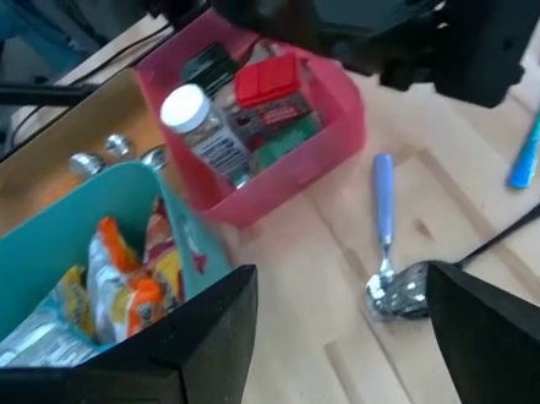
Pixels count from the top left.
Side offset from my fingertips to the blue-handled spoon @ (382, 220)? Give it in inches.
right by 2.1 inches
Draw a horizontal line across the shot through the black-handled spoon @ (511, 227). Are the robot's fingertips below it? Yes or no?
yes
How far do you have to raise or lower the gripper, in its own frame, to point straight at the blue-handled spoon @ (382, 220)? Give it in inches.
down by 2.9 inches
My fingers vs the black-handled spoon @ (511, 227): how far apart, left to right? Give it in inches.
right by 6.0 inches
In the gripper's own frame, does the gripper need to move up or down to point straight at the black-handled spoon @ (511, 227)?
down
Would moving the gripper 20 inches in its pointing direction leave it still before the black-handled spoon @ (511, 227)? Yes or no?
no
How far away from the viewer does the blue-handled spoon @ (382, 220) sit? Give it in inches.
14.4 inches
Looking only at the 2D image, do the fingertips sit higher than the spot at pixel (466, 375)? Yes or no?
yes
